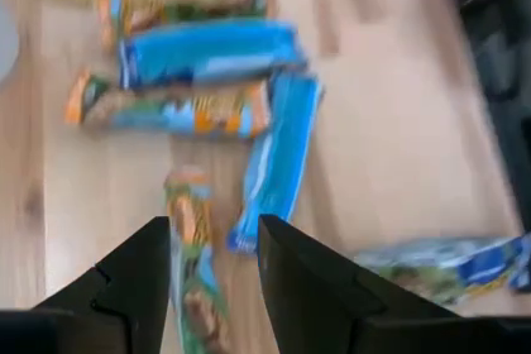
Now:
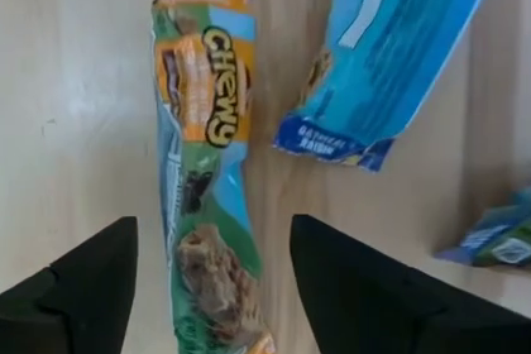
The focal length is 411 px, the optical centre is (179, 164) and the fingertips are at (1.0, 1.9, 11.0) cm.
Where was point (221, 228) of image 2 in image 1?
[205, 288]
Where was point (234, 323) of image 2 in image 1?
[216, 341]
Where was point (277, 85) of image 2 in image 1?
[223, 221]
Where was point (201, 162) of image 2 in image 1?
[193, 254]
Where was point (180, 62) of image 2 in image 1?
[179, 208]
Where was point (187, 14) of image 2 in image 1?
[180, 188]
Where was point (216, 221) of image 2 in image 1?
[202, 284]
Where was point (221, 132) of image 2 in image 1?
[200, 239]
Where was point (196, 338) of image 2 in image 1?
[197, 353]
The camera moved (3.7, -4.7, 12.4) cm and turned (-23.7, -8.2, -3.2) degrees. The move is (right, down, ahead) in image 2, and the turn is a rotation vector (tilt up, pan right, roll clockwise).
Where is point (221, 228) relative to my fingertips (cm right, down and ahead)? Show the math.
Same point in image 1: (205, 288)
Lens distortion: small
Without the rotation = (205, 288) rotated by (23.7, 8.2, 3.2) degrees = (262, 118)
Shift in y = 118 − 228 = -110 px
Pixels from centre = 118 − 164 = -46 px
Depth = (focal length × move down − pixels from centre × move ahead) ÷ shift = (411 × (-4.7) − (-46) × 12.4) ÷ (-110) = (-1931.7 − (-570.4)) ÷ (-110) = -1361.3 ÷ (-110) = 12.4 cm
Right of the camera = (x − centre x) × depth ÷ focal length = (221 − 179) × 12.4 ÷ 411 = 1.3 cm
Down from the camera = (y − centre y) × depth ÷ focal length = (228 − 164) × 12.4 ÷ 411 = 1.9 cm
From the fingertips = (right, down, depth) − fingertips = (1.3, 1.9, 12.4) − (1.0, 1.9, 11.0) = (0.3, 0.0, 1.4) cm
Between the fingers? maybe
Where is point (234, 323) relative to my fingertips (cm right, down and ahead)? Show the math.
Same point in image 1: (216, 341)
Lens distortion: small
Without the rotation = (216, 341) rotated by (23.7, 8.2, 3.2) degrees = (267, 166)
Shift in y = 166 − 323 = -157 px
Pixels from centre = 166 − 164 = 2 px
Depth = (focal length × move down − pixels from centre × move ahead) ÷ shift = (411 × (-4.7) − 2 × 12.4) ÷ (-157) = (-1931.7 − 24.8) ÷ (-157) = -1956.5 ÷ (-157) = 12.5 cm
Right of the camera = (x − centre x) × depth ÷ focal length = (234 − 179) × 12.5 ÷ 411 = 1.7 cm
Down from the camera = (y − centre y) × depth ÷ focal length = (323 − 164) × 12.5 ÷ 411 = 4.8 cm
From the fingertips = (right, down, depth) − fingertips = (1.7, 4.8, 12.5) − (1.0, 1.9, 11.0) = (0.7, 2.9, 1.5) cm
Between the fingers? no
